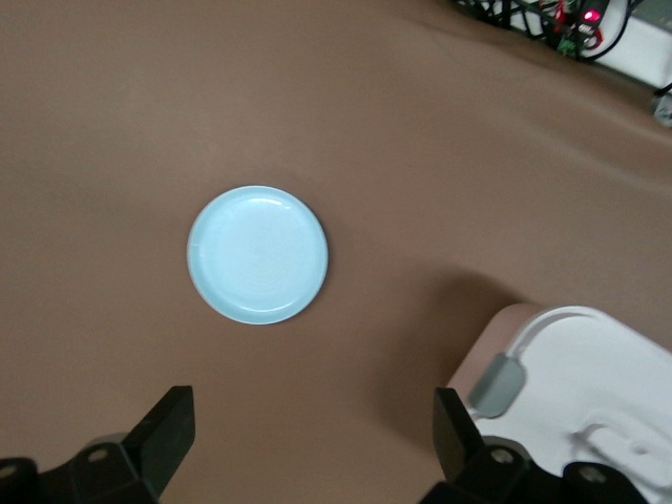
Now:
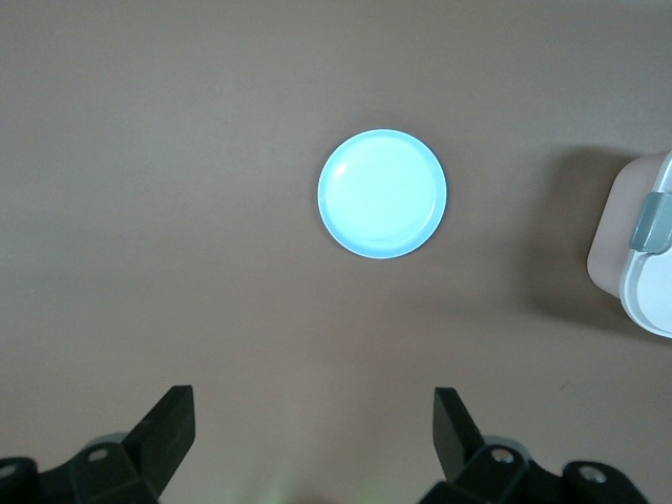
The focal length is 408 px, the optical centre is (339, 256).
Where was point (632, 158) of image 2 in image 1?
[516, 300]
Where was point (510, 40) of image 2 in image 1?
[434, 144]
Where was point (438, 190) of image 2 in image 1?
[318, 270]
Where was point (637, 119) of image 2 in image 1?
[532, 263]
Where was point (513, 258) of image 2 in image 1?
[376, 362]
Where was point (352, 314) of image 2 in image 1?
[194, 367]
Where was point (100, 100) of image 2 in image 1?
out of view
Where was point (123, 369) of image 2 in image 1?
out of view
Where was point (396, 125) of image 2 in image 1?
[296, 190]
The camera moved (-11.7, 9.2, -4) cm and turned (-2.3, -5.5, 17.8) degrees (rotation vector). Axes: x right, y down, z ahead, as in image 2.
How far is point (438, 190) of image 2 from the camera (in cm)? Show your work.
Match in image 1: (318, 270)
Lens distortion: small
With the camera's turn undone = (318, 270) rotated by (2.3, 5.5, -17.8) degrees = (359, 254)
Disparity in x = 359 − 438 = -79 px
Pixels from centre = 359 − 339 = 20 px
Depth = (focal length × move right − pixels from centre × move ahead) ÷ disparity = (408 × (-11.7) − 20 × (-4)) ÷ (-79) = (-4773.6 − (-80)) ÷ (-79) = -4693.6 ÷ (-79) = 59.4 cm
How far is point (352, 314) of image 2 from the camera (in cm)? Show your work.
Match in image 1: (194, 367)
Lens distortion: small
With the camera's turn undone = (194, 367) rotated by (2.3, 5.5, -17.8) degrees = (274, 379)
Disparity in x = 274 − 352 = -78 px
Pixels from centre = 274 − 339 = -65 px
Depth = (focal length × move right − pixels from centre × move ahead) ÷ disparity = (408 × (-11.7) − (-65) × (-4)) ÷ (-78) = (-4773.6 − 260) ÷ (-78) = -5033.6 ÷ (-78) = 64.5 cm
